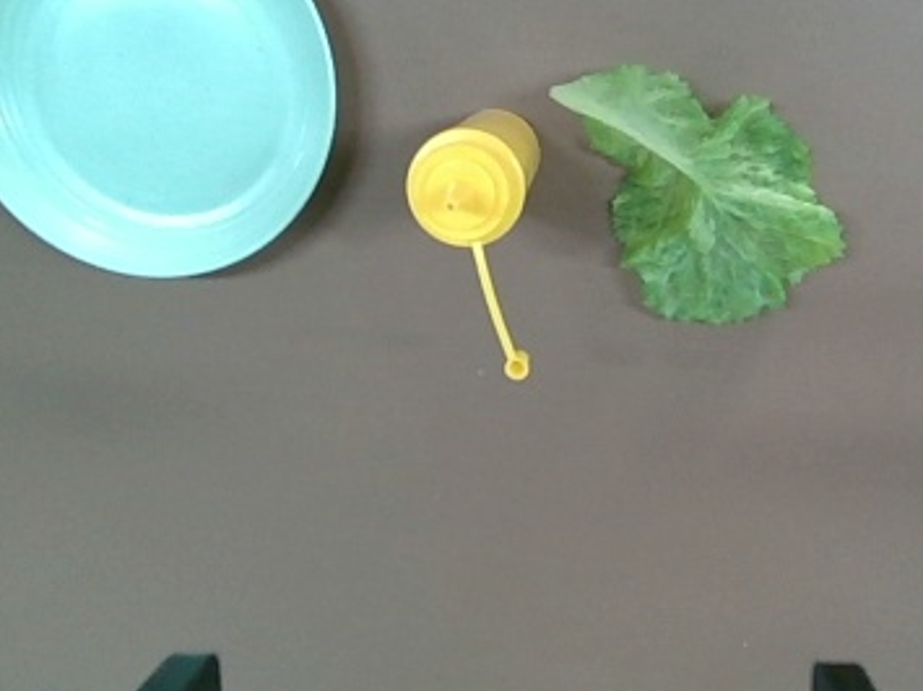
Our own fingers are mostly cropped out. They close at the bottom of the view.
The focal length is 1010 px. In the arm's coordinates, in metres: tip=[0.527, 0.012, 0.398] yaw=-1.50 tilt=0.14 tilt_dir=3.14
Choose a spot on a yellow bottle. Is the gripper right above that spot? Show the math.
Yellow bottle: at (471, 172)
Where the gripper would land: (570, 245)
Offset right in the image ≈ -0.034 m
Offset up in the image ≈ 0.057 m
Image right, in the arm's axes = (cos(yaw), sin(yaw)) = (cos(-1.50), sin(-1.50)) = (0.071, -0.997)
Image up, in the arm's axes = (-sin(yaw), cos(yaw)) = (0.997, 0.071)
Move = offset right × image right + offset up × image up = -0.034 × (0.071, -0.997) + 0.057 × (0.997, 0.071) = (0.054, 0.038) m
New position = tip + move = (0.527, 0.012) + (0.054, 0.038) = (0.581, 0.050) m
Length of the move = √(0.054² + 0.038²) = 0.066 m
Lined up (within 0.02 m)? 0.066 ≥ 0.02, so no
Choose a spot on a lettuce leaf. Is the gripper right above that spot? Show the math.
Lettuce leaf: at (721, 222)
Where the gripper would land: (570, 245)
Offset right in the image ≈ 0.080 m
Offset up in the image ≈ 0.014 m
Image right, in the arm's axes = (cos(yaw), sin(yaw)) = (cos(-1.50), sin(-1.50)) = (0.071, -0.997)
Image up, in the arm's axes = (-sin(yaw), cos(yaw)) = (0.997, 0.071)
Move = offset right × image right + offset up × image up = 0.080 × (0.071, -0.997) + 0.014 × (0.997, 0.071) = (0.020, -0.079) m
New position = tip + move = (0.527, 0.012) + (0.020, -0.079) = (0.547, -0.067) m
Length of the move = √(0.020² + (-0.079)²) = 0.081 m
Lined up (within 0.02 m)? 0.081 ≥ 0.02, so no
